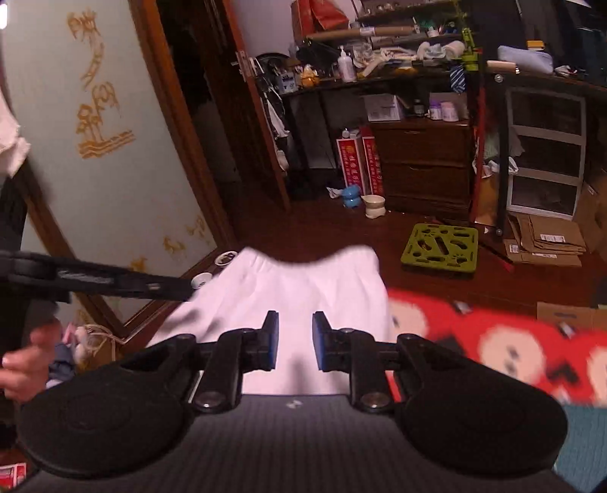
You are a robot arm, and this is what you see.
1. At which pixel can you see a red patterned cloth, and how far away, in centimetres?
493,341, 19.9 centimeters
2. From the camera, how far is the surface at 184,238?
132.0 centimeters
3. Distance of the surface at 103,314 from the lens?
101.5 centimeters
